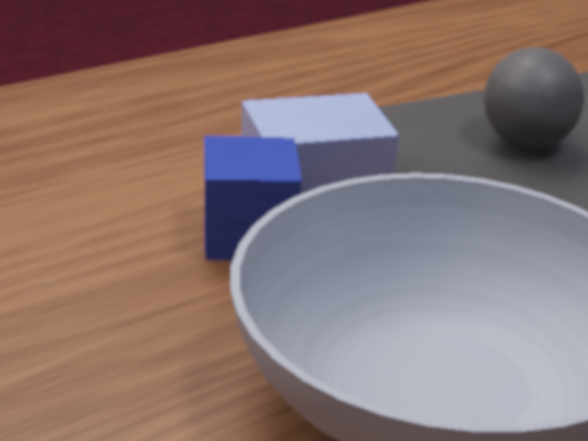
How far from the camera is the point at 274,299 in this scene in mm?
442

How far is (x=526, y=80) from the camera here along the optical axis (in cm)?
58.6

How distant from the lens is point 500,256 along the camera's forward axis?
47.9cm

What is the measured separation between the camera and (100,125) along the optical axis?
0.614 m

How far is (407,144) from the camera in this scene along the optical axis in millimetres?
614

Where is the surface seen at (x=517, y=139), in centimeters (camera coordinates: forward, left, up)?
(60.0, -11.6, 4.2)

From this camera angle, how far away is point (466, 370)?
44.3 cm

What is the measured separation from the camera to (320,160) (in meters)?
0.541

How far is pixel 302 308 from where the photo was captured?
452 millimetres

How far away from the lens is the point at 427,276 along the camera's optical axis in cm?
48.0

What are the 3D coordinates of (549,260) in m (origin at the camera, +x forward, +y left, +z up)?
(0.470, -0.105, -0.016)

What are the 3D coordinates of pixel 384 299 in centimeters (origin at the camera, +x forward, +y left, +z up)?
(47.3, -3.7, -3.2)
